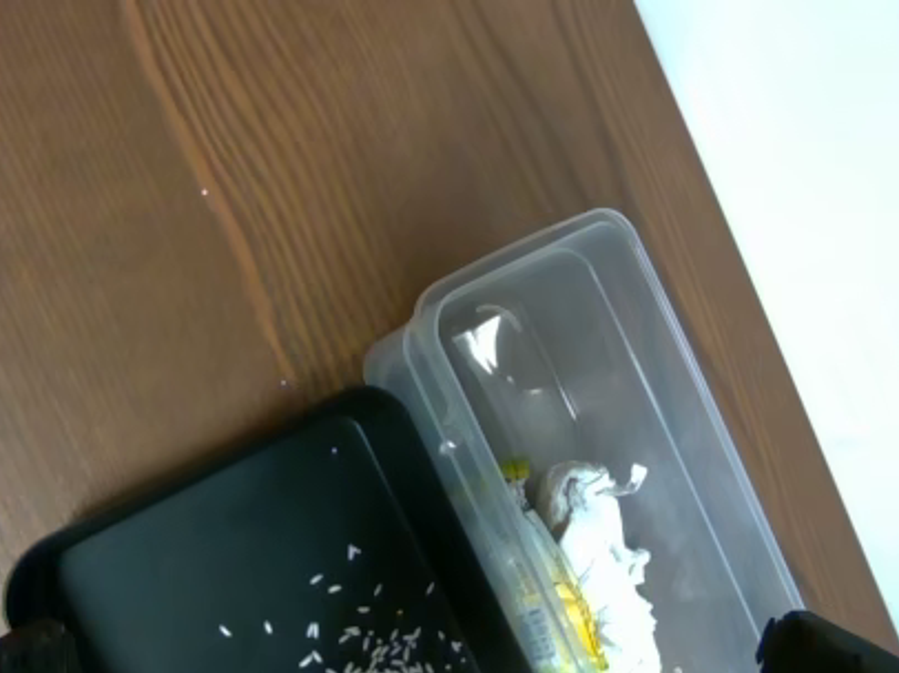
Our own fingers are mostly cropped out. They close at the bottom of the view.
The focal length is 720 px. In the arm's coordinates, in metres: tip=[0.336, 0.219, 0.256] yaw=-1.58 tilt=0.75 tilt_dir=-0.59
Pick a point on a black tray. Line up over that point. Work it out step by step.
Black tray: pixel (200, 561)
Spot straight below the gripper: (149, 551)
Offset right in the image: about 0.023 m
Offset up in the image: about -0.006 m
Image right, in the arm's axes = (cos(yaw), sin(yaw)) = (cos(-1.58), sin(-1.58)) = (-0.009, -1.000)
Image up, in the arm's axes = (-sin(yaw), cos(yaw)) = (1.000, -0.009)
Move = offset right * image right + offset up * image up = 0.023 * (-0.009, -1.000) + (-0.006) * (1.000, -0.009) = (-0.006, -0.023) m
Target = tip + move = (0.336, 0.219) + (-0.006, -0.023) = (0.330, 0.196) m
Length of the move = sqrt((-0.006)^2 + (-0.023)^2) = 0.024 m
Lined up before moving (within 0.02 m)? 0.024 >= 0.02, so no
